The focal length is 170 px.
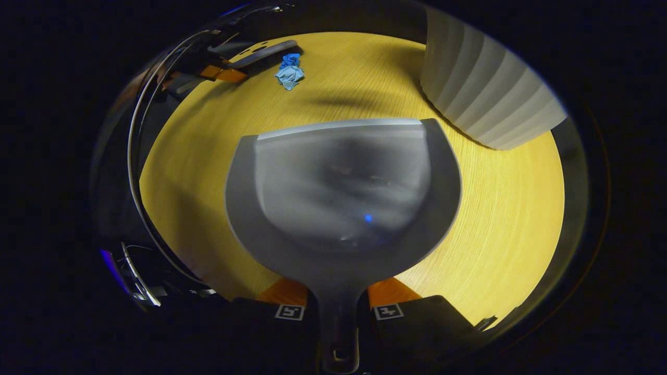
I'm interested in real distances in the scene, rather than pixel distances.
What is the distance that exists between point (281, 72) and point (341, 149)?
0.18 metres

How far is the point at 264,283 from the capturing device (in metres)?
0.15

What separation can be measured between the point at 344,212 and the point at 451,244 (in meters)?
0.12

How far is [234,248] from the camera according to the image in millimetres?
167

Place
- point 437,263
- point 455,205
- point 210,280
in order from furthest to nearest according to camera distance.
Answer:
point 210,280 > point 437,263 > point 455,205

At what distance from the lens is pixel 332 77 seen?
194 mm

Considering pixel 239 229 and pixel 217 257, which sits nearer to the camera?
pixel 239 229

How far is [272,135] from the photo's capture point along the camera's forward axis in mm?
160

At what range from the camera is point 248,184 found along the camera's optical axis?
0.15 meters

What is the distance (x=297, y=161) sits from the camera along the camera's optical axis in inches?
6.22

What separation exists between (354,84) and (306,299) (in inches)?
10.61

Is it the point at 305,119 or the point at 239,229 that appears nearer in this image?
the point at 239,229

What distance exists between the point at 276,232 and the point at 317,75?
0.26 metres

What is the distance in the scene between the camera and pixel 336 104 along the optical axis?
0.599 ft

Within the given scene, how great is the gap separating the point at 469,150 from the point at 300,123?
209 mm

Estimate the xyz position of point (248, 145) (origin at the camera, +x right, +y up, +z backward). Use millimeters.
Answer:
(-92, 57, -156)

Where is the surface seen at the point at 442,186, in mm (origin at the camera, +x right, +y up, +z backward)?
(87, 5, -115)

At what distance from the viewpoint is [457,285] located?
116mm

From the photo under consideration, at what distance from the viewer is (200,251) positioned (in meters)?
0.18

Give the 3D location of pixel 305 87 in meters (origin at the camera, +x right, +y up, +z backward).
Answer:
(-0.043, 0.174, -0.197)

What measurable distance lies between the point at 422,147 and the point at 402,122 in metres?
0.03

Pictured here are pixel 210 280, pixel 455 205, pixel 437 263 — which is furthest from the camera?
pixel 210 280

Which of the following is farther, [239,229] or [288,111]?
[288,111]
